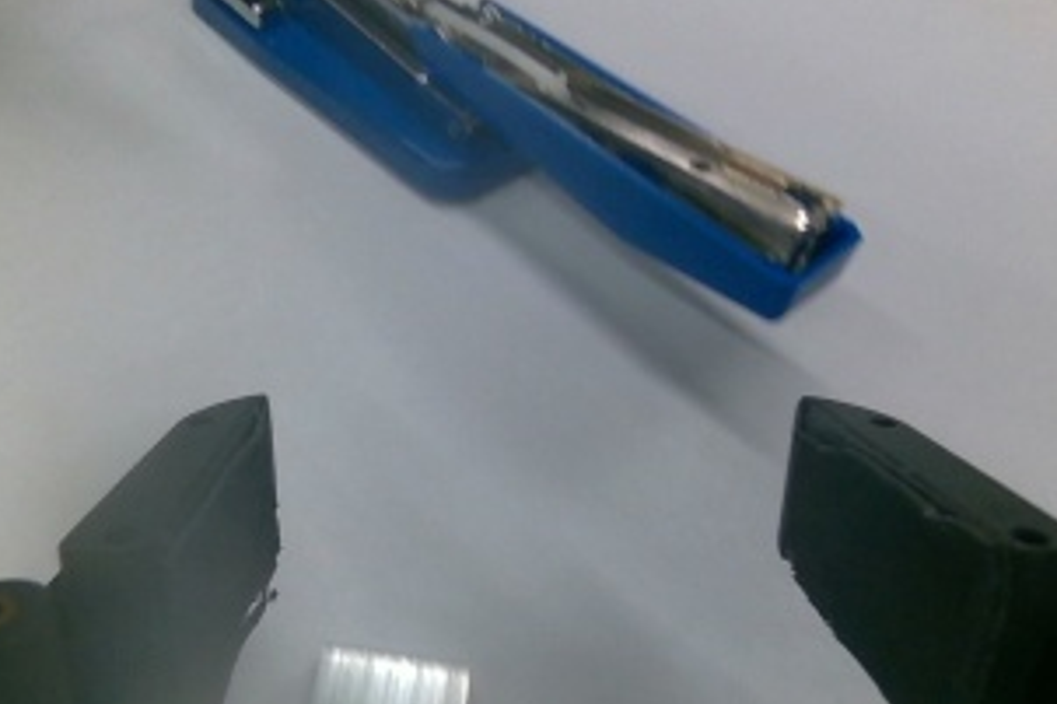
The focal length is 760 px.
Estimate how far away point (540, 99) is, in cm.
16.8
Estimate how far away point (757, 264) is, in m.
0.138
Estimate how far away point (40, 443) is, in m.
0.149
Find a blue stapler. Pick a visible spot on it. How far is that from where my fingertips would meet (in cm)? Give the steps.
Where the fingertips would meet: at (521, 439), depth ≈ 11.2 cm
Blue stapler: at (463, 96), depth ≈ 18.3 cm
Ahead = object depth − fingertip depth = 18.3 − 11.2 = 7.1 cm
Right of the fingertips ≈ -0.8 cm
Down from the fingertips ≈ -7.8 cm
Distance = √(ahead² + right² + down²) = √(7.1² + (-0.8)² + (-7.8)²) = 10.6 cm
